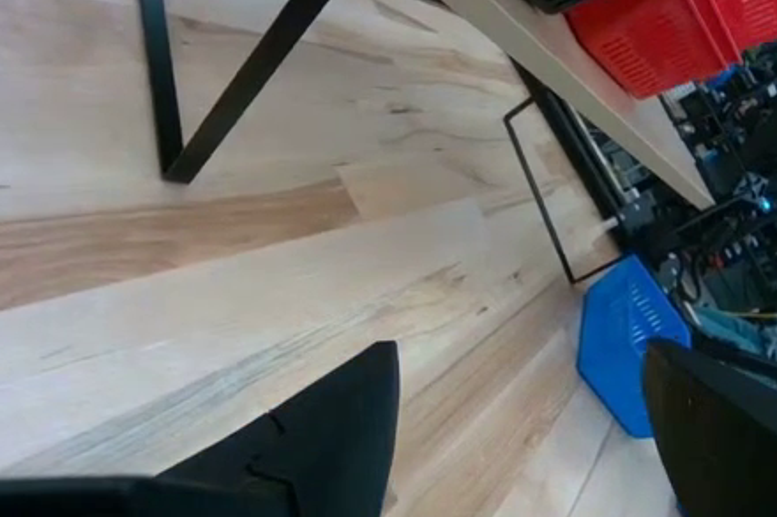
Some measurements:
From the hand's current position, the red basket near (648,29) is to the right.
In the gripper's forward direction, the gap from the tips to the blue basket near (629,314) measures 346 millimeters.
The horizontal offset in the image from the tool tip to the blue basket near (629,314) is 125 millimeters right.
The red basket near (648,29) lies ahead of the gripper tips, along the gripper axis, by 230 millimeters.
